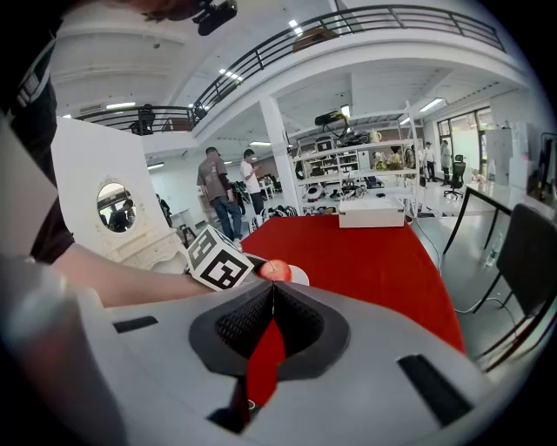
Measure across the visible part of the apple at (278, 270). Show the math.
Real size ≈ 7.5 cm
Opposite edges: (258, 270), (291, 270)
Size in pixels = 291 − 258 = 33 px
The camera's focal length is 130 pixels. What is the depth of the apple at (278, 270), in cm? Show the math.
Depth = focal length × real size ÷ size in pixels = 130 × 7.5 ÷ 33 = 29.5 cm
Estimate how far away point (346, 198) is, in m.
1.92
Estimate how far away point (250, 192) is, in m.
2.46
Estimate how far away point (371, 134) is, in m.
1.42
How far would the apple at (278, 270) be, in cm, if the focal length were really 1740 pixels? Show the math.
Depth = focal length × real size ÷ size in pixels = 1740 × 7.5 ÷ 33 = 395.5 cm
